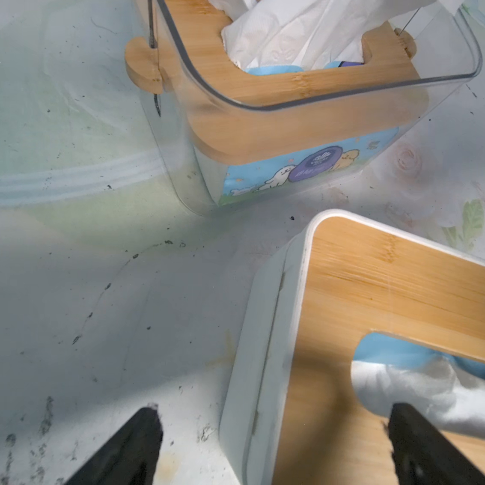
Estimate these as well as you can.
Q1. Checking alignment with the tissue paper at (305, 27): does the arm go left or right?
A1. right

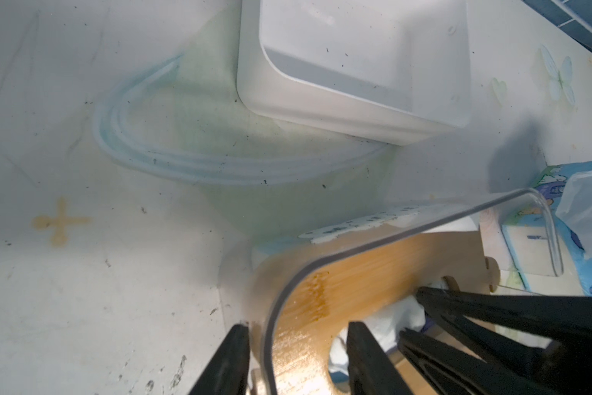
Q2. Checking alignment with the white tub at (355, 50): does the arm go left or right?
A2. right

